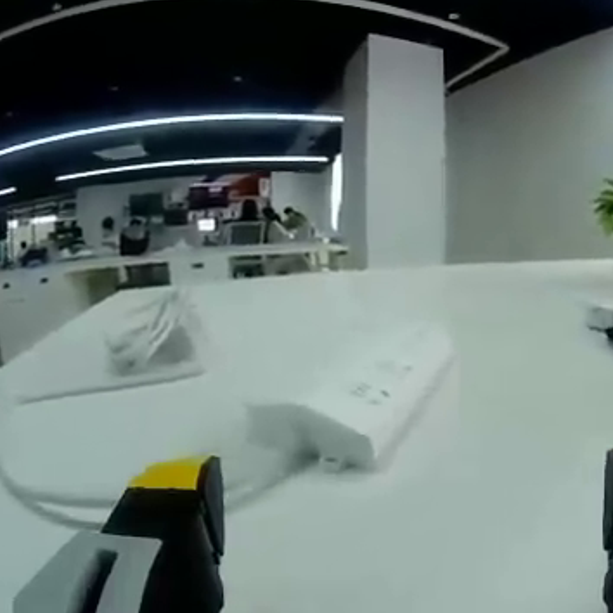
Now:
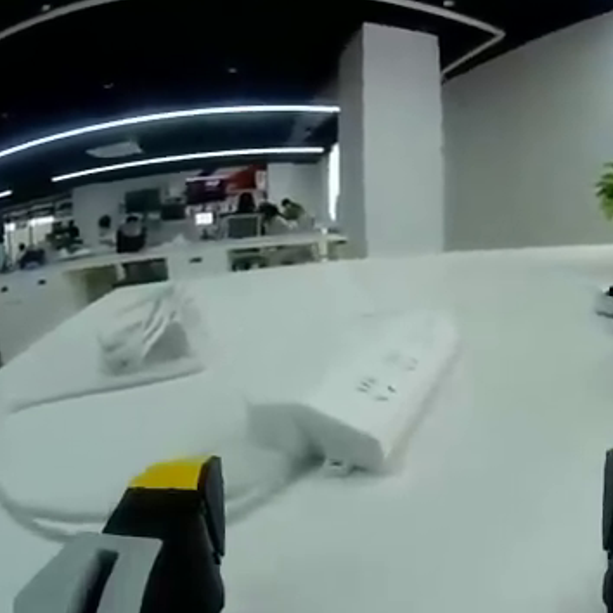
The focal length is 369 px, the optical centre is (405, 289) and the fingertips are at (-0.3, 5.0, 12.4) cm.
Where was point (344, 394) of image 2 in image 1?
[340, 397]
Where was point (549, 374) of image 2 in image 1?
[540, 385]
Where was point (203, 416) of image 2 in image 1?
[203, 416]
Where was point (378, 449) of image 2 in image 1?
[371, 448]
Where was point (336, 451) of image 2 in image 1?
[331, 449]
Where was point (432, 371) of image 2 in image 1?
[426, 378]
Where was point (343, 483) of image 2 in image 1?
[338, 480]
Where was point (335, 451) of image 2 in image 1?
[330, 449]
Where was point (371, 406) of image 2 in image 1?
[366, 409]
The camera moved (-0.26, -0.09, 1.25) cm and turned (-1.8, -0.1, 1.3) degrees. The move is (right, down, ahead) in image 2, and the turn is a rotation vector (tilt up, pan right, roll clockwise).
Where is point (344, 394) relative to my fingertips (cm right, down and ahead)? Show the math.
Same point in image 1: (340, 397)
Lens distortion: small
With the camera's turn undone = (340, 397) rotated by (1.8, 0.1, -1.3) degrees = (344, 386)
Parallax in y = 386 - 394 = -8 px, too small to triangulate
Depth ≈ 20.3 cm
Right of the camera ≈ -3.5 cm
Down from the camera ≈ 6.0 cm
From the fingertips = (right, down, depth) - fingertips = (-3.5, 6.0, 20.3) - (-0.3, 5.0, 12.4) = (-3.2, 1.0, 7.9) cm
Would the fingertips close on that exact spot? no
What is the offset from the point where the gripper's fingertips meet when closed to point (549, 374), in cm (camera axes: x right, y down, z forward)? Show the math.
Same point in image 1: (540, 385)
Lens distortion: too large to triangulate
Depth ≈ 27.9 cm
Right of the camera ≈ 11.8 cm
Down from the camera ≈ 7.0 cm
From the fingertips = (right, down, depth) - fingertips = (11.8, 7.0, 27.9) - (-0.3, 5.0, 12.4) = (12.1, 2.0, 15.5) cm
Would the fingertips close on that exact spot? no
